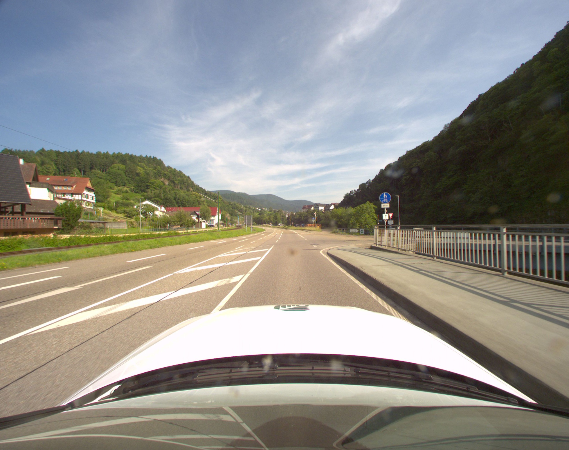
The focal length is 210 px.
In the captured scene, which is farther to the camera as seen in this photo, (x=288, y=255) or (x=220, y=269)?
(x=288, y=255)

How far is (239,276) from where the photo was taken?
6.62 metres

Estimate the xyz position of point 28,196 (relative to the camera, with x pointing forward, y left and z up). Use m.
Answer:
(21.94, 26.76, 2.79)

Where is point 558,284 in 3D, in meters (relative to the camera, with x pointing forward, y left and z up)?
(4.20, -5.33, -1.19)

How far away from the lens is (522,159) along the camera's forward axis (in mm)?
71240

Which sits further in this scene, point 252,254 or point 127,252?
point 127,252

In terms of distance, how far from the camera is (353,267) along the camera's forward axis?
6951mm

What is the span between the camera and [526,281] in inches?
177

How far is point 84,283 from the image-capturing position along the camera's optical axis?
602 centimetres

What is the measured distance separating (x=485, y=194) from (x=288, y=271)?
9505 cm

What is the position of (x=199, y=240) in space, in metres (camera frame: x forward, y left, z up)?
(23.31, 9.74, -1.87)

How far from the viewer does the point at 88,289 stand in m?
5.36

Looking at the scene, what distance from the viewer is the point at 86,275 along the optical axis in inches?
279

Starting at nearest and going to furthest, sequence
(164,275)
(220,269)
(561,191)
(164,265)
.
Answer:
1. (164,275)
2. (220,269)
3. (164,265)
4. (561,191)

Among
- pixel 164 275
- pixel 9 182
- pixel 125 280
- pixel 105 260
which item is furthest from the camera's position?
pixel 9 182

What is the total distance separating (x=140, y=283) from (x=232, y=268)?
2754mm

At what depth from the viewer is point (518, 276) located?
16.0 feet

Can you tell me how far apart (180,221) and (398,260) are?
6618 cm

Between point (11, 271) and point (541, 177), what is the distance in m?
104

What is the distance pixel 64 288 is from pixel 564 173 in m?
102

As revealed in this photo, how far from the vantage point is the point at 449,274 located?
527 cm

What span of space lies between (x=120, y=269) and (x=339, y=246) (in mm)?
12336
